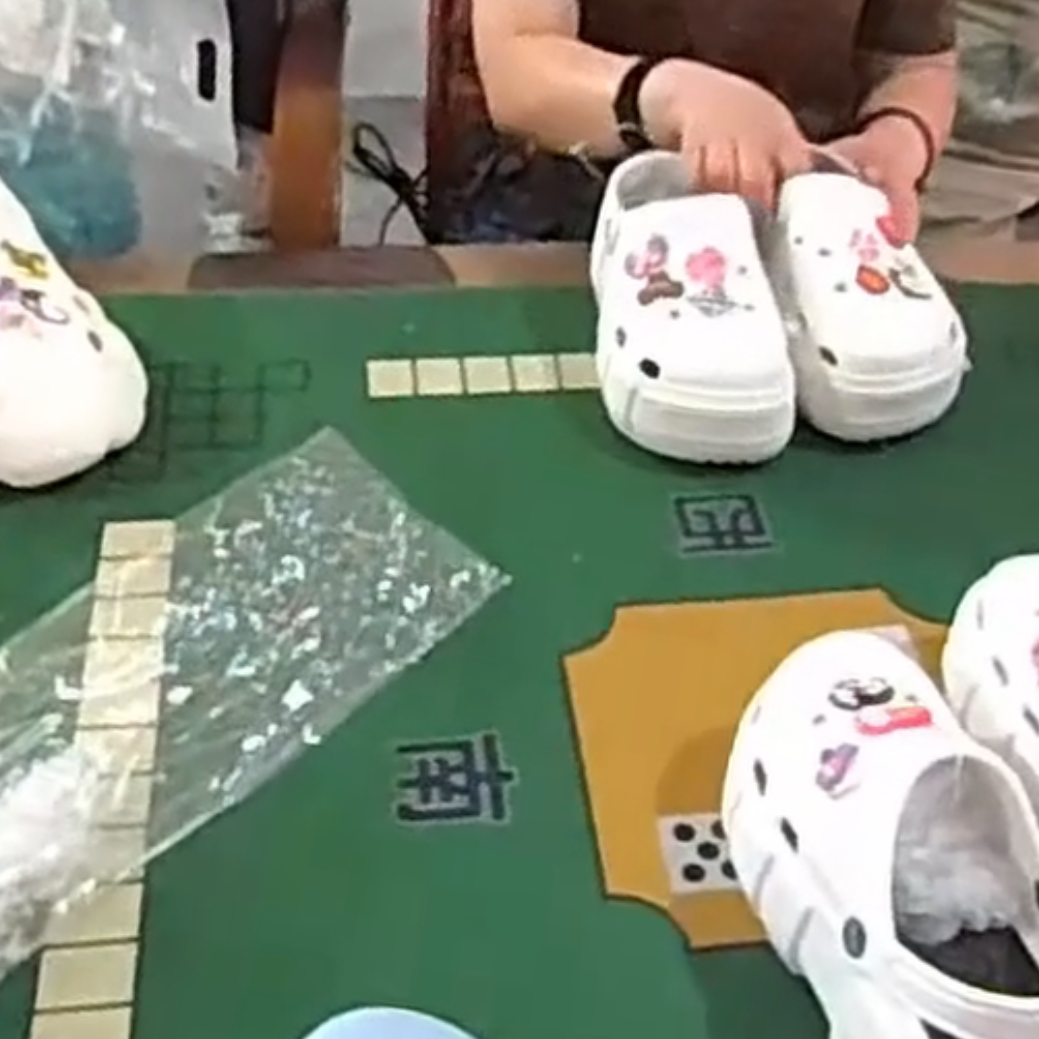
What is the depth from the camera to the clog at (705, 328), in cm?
95.6
